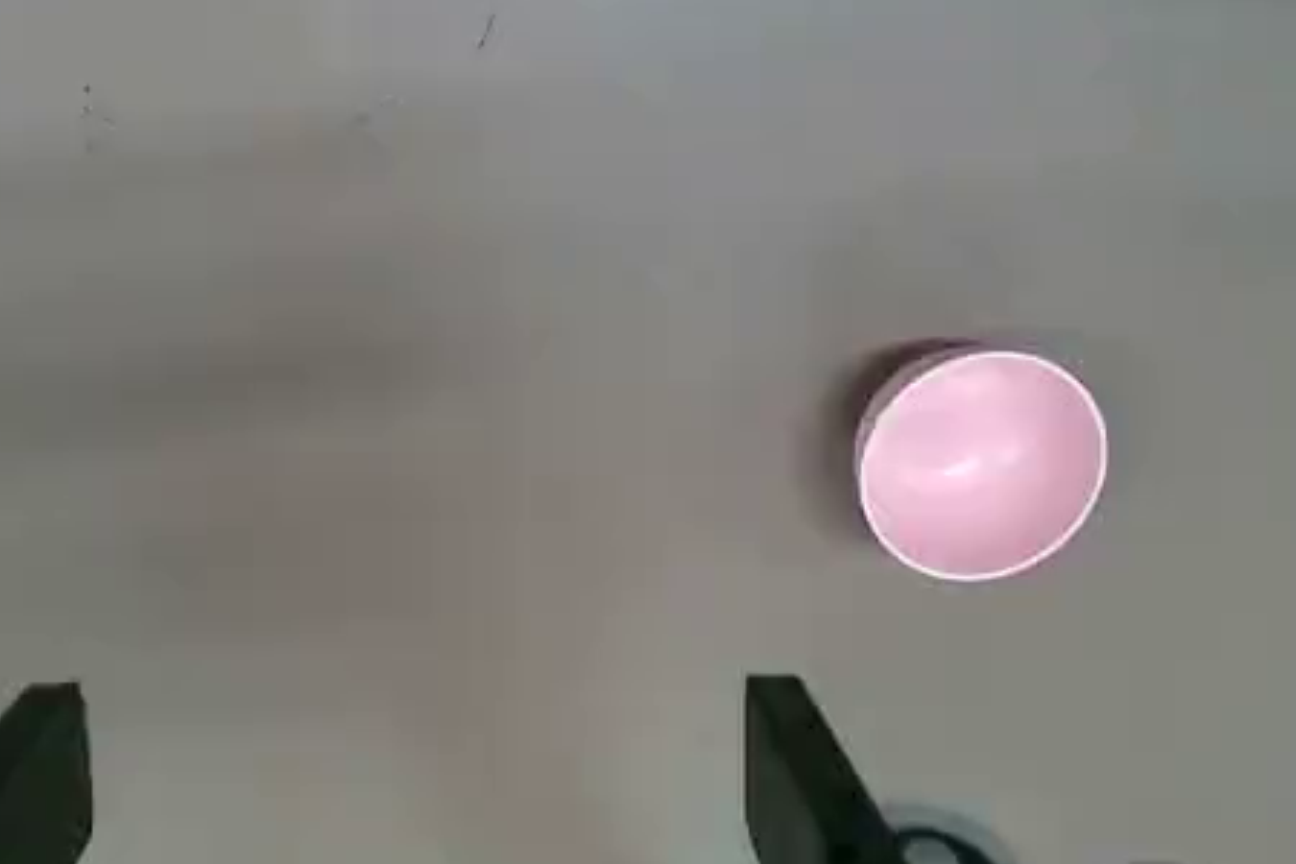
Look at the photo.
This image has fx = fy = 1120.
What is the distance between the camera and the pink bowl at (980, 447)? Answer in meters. 0.545 meters.
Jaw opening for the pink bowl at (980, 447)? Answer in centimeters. 11.6 centimeters.
